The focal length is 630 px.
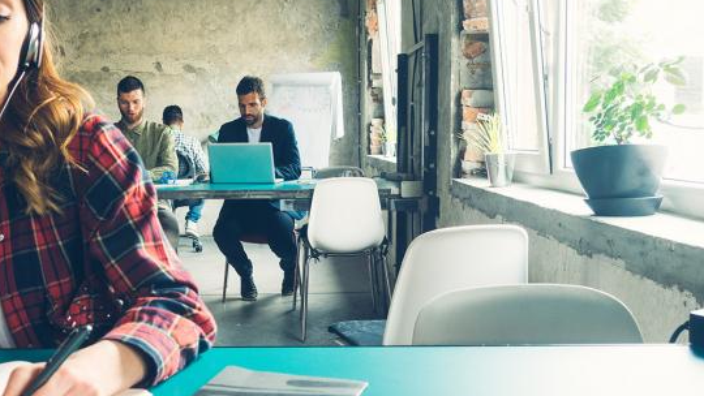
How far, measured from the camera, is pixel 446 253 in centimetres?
176

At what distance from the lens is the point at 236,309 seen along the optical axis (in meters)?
4.15

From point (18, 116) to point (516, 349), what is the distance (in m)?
0.95

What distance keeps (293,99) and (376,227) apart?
11.8 feet

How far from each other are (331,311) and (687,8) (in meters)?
2.80

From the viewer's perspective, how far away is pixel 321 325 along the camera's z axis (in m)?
3.77

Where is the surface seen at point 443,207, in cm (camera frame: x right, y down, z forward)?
(54, 6, 372)

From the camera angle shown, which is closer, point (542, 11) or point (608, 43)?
point (608, 43)

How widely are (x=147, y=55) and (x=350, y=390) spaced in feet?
24.0

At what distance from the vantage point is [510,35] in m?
3.25

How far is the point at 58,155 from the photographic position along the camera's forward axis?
111 centimetres

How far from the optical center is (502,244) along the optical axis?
5.90ft

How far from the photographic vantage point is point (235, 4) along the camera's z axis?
7.35 m

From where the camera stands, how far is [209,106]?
7.43 metres

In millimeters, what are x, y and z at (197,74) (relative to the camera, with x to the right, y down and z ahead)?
(-1817, -1453, 7411)

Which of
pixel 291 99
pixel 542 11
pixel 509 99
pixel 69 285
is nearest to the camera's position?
pixel 69 285

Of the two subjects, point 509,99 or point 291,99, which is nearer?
point 509,99

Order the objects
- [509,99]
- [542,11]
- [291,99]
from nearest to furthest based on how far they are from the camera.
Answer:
[542,11]
[509,99]
[291,99]

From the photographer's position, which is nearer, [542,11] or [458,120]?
[542,11]

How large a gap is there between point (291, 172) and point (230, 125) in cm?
69

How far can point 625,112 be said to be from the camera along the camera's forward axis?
1.76 meters

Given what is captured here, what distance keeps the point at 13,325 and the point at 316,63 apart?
21.4 feet

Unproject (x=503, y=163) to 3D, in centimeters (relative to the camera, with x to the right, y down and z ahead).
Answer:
(71, -16, 295)
